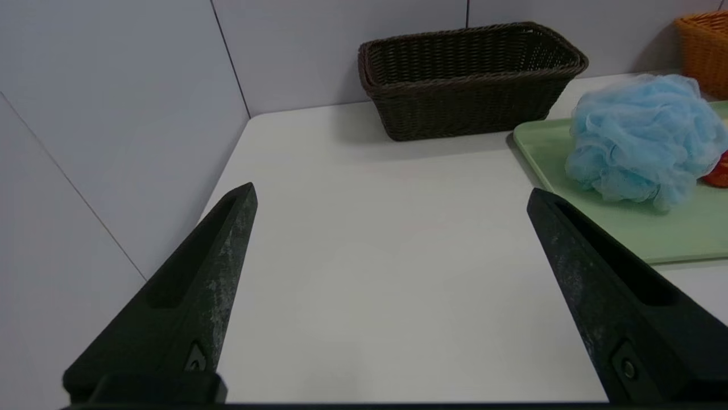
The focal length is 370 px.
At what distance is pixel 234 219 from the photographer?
101 millimetres

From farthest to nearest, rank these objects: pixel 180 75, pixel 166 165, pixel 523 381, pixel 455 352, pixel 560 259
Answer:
pixel 180 75, pixel 166 165, pixel 455 352, pixel 523 381, pixel 560 259

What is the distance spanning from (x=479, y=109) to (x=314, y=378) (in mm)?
394

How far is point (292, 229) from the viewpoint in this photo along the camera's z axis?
42.9 cm

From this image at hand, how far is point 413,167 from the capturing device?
494 millimetres

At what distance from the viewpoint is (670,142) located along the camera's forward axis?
13.11 inches

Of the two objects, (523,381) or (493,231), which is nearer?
(523,381)

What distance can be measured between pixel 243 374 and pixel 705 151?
45.5 cm

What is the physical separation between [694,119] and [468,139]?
0.821 feet

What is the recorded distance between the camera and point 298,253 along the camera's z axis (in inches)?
15.61

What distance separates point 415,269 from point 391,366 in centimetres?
10.1

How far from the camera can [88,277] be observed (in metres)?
0.307

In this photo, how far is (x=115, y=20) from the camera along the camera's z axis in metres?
0.356

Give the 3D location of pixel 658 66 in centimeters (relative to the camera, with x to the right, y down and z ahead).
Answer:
(52.0, -24.7, 63.8)

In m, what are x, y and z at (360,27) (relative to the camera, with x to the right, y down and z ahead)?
(-0.004, -0.293, 0.597)

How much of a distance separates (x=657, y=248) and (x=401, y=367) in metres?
0.266

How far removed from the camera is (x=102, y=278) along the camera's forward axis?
322 millimetres

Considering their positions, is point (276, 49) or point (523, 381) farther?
point (276, 49)

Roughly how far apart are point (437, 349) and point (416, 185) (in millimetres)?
220

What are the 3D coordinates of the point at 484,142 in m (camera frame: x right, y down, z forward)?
(0.171, -0.092, 0.519)

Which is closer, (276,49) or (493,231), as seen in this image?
(493,231)

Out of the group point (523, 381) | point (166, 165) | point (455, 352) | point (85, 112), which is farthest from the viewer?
point (166, 165)

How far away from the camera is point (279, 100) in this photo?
675mm
